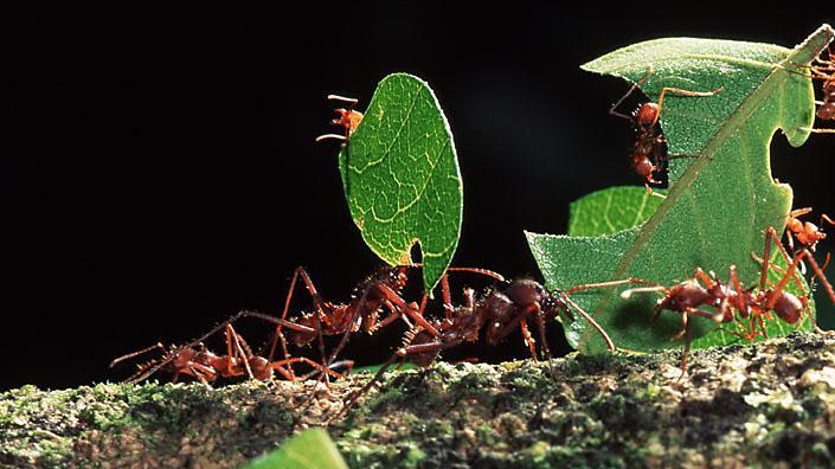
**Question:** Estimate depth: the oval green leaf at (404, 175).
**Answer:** About 9 centimetres

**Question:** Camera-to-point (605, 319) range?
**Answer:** About 10 centimetres

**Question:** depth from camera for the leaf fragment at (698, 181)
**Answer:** About 10 centimetres

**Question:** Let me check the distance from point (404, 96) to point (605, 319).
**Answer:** About 2 centimetres

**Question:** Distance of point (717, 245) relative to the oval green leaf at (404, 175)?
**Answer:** About 2 centimetres

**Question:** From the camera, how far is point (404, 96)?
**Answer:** About 9 centimetres

